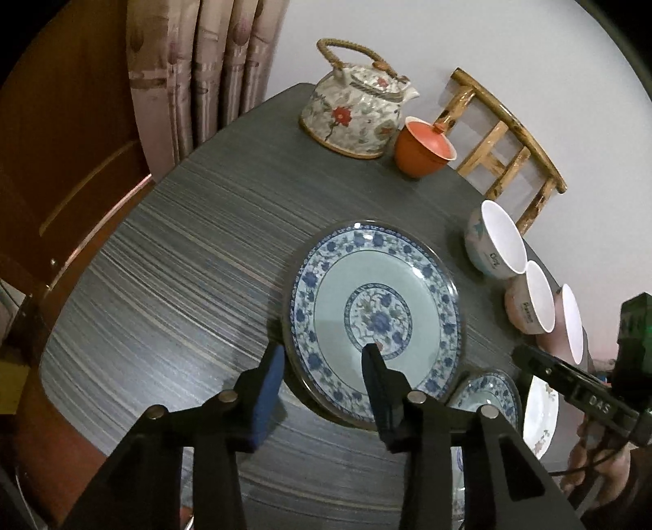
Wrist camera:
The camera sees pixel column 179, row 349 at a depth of 6.6 in.
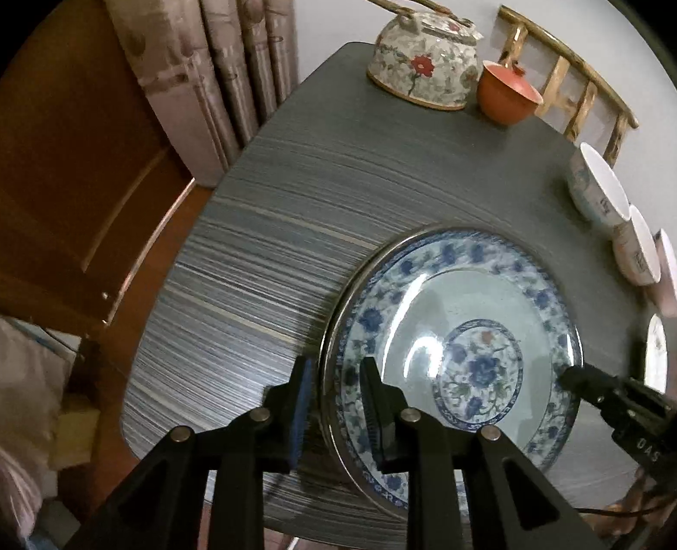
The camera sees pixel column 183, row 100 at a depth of 16.9 in.
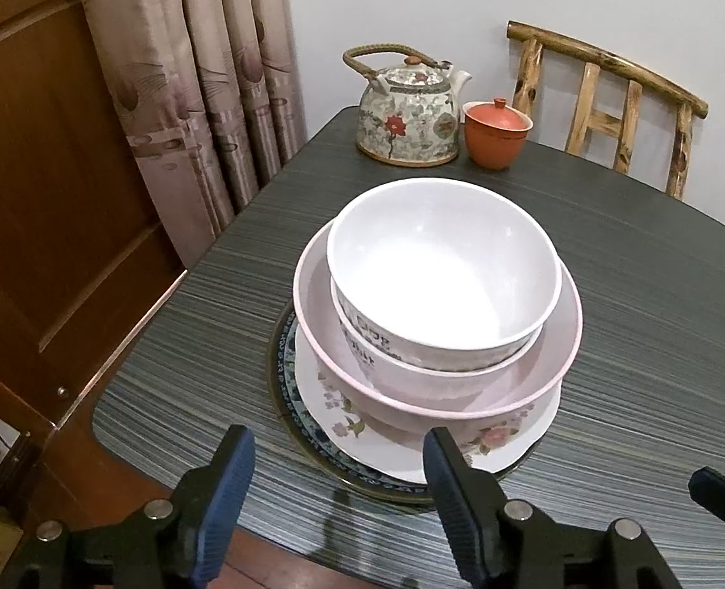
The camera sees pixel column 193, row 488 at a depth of 3.1 in.
